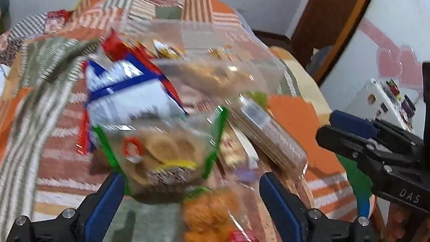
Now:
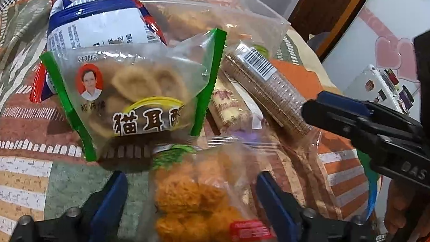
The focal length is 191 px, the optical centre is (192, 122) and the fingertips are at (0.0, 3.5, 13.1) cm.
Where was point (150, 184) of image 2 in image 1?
[178, 211]
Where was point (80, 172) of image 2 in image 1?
[120, 204]
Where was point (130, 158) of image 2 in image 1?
[157, 193]
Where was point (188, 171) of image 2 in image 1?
[205, 202]
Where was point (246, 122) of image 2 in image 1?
[244, 165]
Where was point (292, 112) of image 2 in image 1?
[282, 153]
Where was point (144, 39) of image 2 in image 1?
[167, 109]
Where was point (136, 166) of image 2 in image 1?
[163, 199]
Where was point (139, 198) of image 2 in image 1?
[166, 221]
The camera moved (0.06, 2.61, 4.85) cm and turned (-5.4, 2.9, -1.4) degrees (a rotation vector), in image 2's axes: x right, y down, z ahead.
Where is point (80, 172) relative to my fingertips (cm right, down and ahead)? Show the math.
In image 1: (120, 204)
Lens distortion: too large to triangulate
Estimated depth ≈ 11.3 cm
Right of the camera ≈ -7.9 cm
Down from the camera ≈ 3.5 cm
From the fingertips = (right, down, depth) - fingertips = (-7.9, 3.5, 11.3) - (0.0, 3.5, 13.1) = (-7.9, 0.0, -1.8) cm
If I closed now, would that point be between the fingertips? no
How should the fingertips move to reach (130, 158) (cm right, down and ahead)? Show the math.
In image 1: (157, 193)
Lens distortion: small
Corrected for the turn = (157, 193) rotated by (5.4, -2.9, 1.4) degrees = (147, 173)
Disparity in x = 147 - 130 = 17 px
Pixels from centre = 147 - 192 = -45 px
Depth = (focal length * move right - pixels from centre * move ahead) / disparity = (191 * 0.06 - (-45) * 4.85) / 17 = (11.46 - (-218.25)) / 17 = 229.71 / 17 = 13.5 cm
Right of the camera ≈ -4.6 cm
Down from the camera ≈ 2.7 cm
From the fingertips = (right, down, depth) - fingertips = (-4.6, 2.7, 13.5) - (0.0, 3.5, 13.1) = (-4.6, -0.8, 0.4) cm
If I closed now, would that point be between the fingertips? maybe
